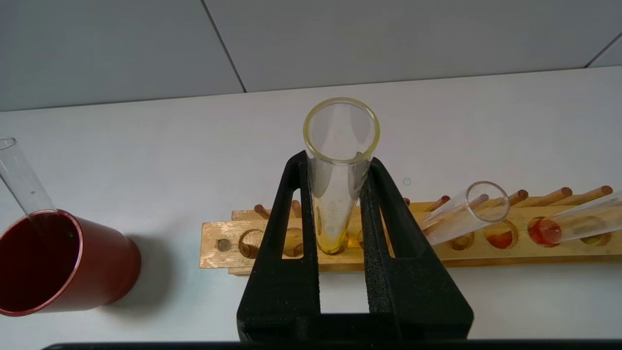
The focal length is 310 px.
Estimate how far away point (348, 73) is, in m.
0.37
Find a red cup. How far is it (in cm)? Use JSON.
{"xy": [83, 271], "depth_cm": 24.4}
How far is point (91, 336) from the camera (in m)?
0.31
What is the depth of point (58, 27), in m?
0.30
